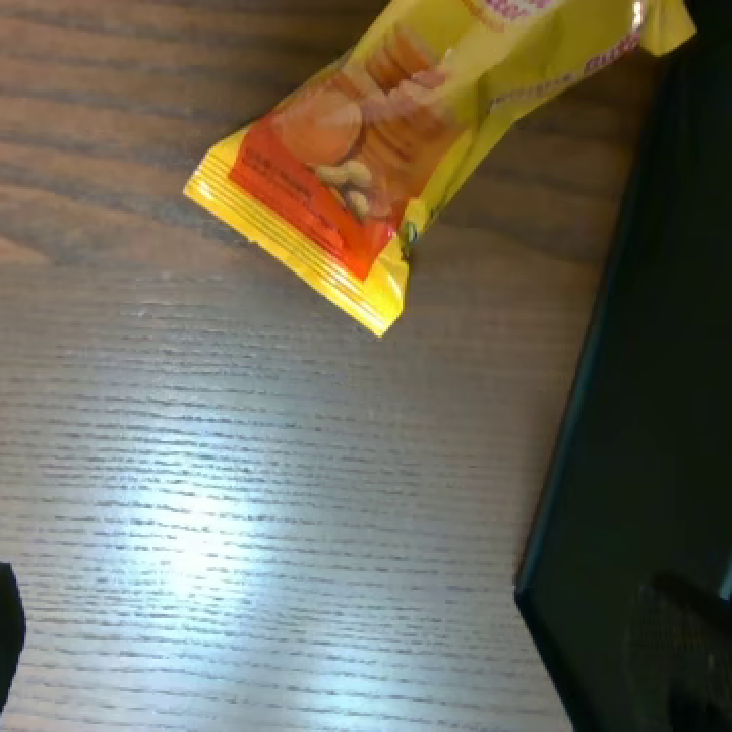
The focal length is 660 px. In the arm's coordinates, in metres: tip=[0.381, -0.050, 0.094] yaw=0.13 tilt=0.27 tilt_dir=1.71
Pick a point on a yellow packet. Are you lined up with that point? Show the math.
Yellow packet: at (330, 181)
Where the gripper would land: (318, 416)
Error right in the picture ≈ 0.002 m
Error up in the picture ≈ 0.065 m
Picture right, in the arm's axes = (cos(yaw), sin(yaw)) = (cos(0.13), sin(0.13)) = (0.992, 0.130)
Picture up, in the arm's axes = (-sin(yaw), cos(yaw)) = (-0.130, 0.992)
Move = error right × picture right + error up × picture up = 0.002 × (0.992, 0.130) + 0.065 × (-0.130, 0.992) = (-0.006, 0.065) m
Target = tip + move = (0.381, -0.050) + (-0.006, 0.065) = (0.375, 0.015) m
Distance to move = √((-0.006)² + 0.065²) = 0.065 m
Lined up (within 0.02 m)? 0.065 ≥ 0.02, so no
